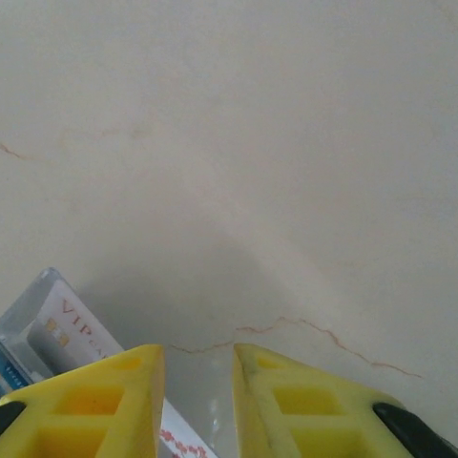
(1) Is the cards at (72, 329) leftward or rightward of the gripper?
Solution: left
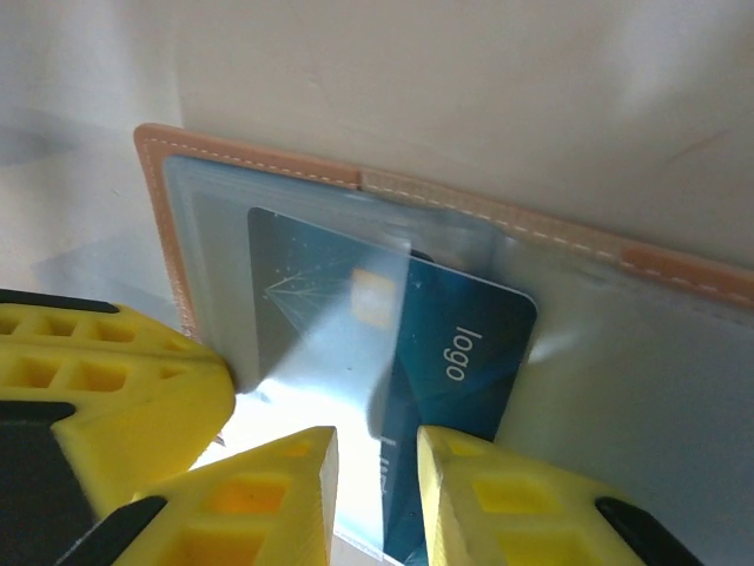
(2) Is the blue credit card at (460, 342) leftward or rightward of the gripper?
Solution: right
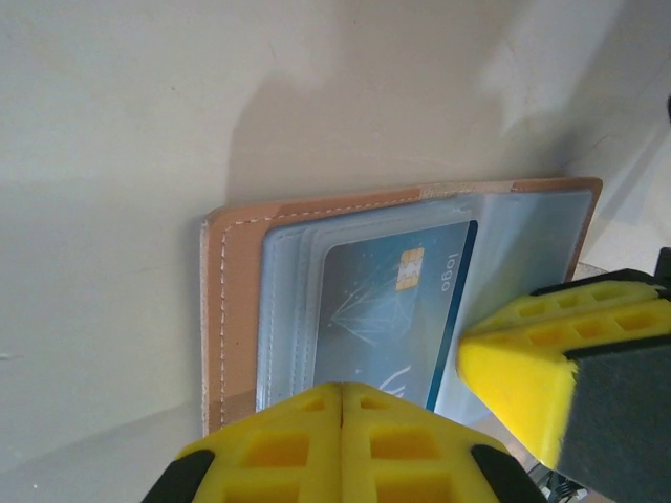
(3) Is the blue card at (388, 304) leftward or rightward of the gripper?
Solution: right
